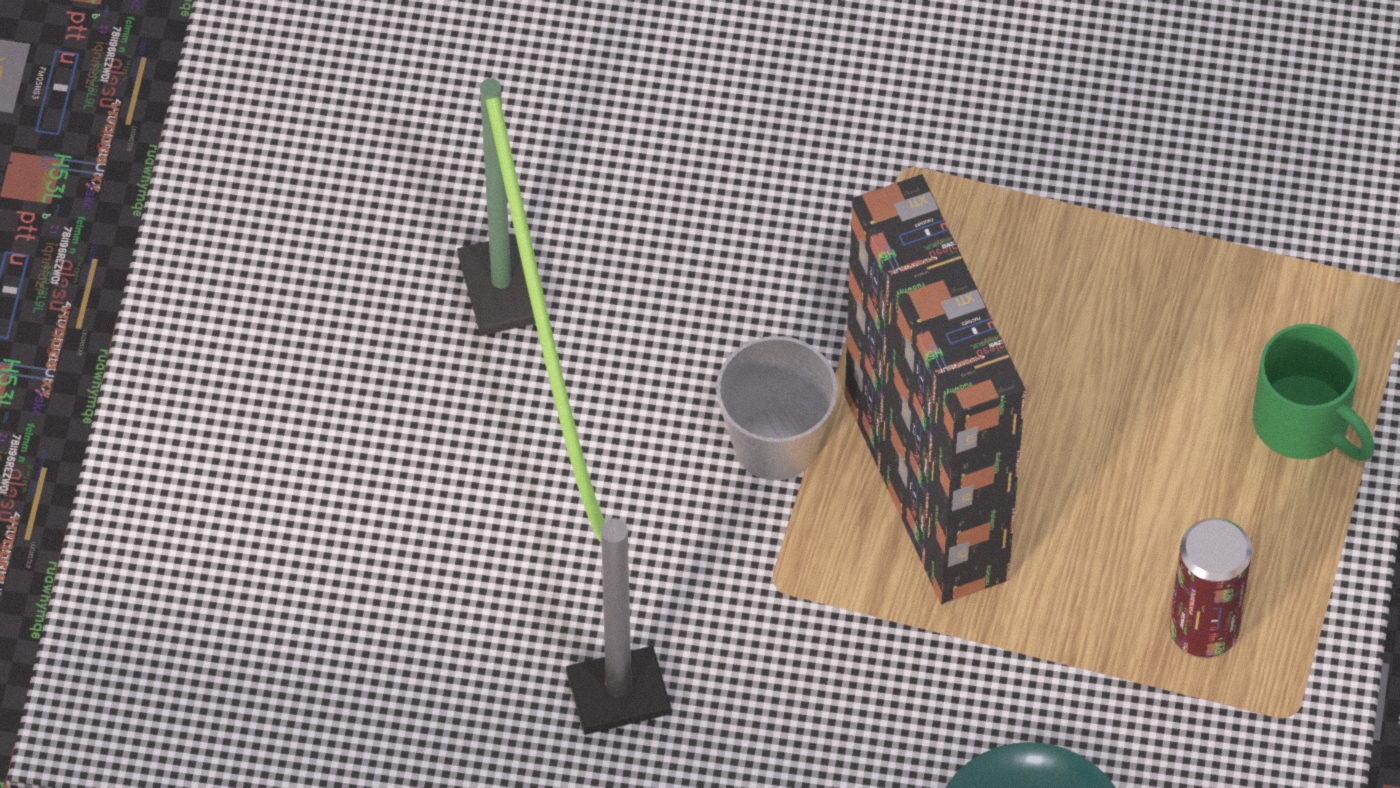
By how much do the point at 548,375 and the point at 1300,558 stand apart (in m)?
0.601

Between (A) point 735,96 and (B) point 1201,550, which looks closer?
(B) point 1201,550

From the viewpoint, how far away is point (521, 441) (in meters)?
4.889

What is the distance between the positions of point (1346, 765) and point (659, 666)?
1.707 feet

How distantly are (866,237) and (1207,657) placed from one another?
17.08 inches

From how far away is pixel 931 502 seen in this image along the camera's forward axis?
473.1 cm

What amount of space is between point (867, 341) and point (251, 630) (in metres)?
0.516

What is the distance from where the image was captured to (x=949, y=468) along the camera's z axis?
4633mm

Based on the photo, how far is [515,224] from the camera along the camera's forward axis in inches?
185.19

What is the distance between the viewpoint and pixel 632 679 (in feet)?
15.657

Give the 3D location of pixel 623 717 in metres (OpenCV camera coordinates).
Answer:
(-0.057, 0.242, 4.758)

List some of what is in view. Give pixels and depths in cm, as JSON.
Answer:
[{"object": "mug", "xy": [1309, 395], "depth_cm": 490.3}, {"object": "box", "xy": [932, 388], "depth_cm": 459.9}]

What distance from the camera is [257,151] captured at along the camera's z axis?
5017 millimetres

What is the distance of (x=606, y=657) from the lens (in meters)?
4.718

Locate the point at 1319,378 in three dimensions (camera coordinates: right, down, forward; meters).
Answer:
(0.479, -0.012, 4.908)

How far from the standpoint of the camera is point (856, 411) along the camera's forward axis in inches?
192.22
